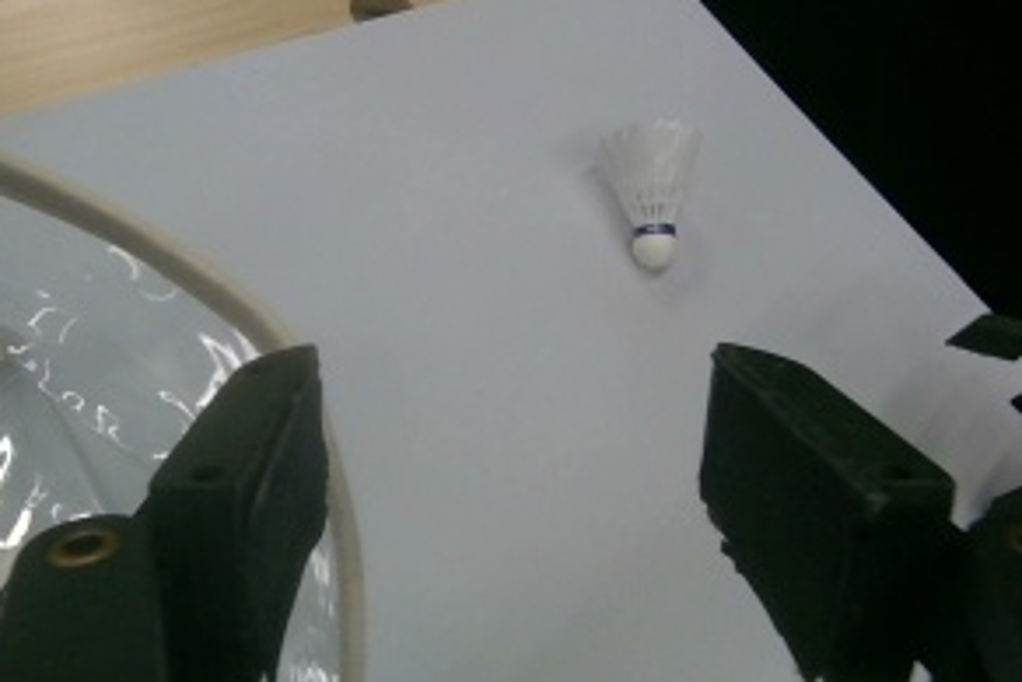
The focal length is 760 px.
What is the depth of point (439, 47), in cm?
48.5
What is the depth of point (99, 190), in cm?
36.8
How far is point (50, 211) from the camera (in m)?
0.141
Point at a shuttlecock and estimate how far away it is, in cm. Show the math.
Location: (649, 152)
Opposite edges: (606, 181), (684, 200)
Size in the image = sqrt((684 - 606)^2 + (200 - 181)^2) = 80 px
Real size: about 4.7 cm
Distance from the camera = focal length * real size / size in the image = 760 * 4.7 / 80 = 44.6 cm
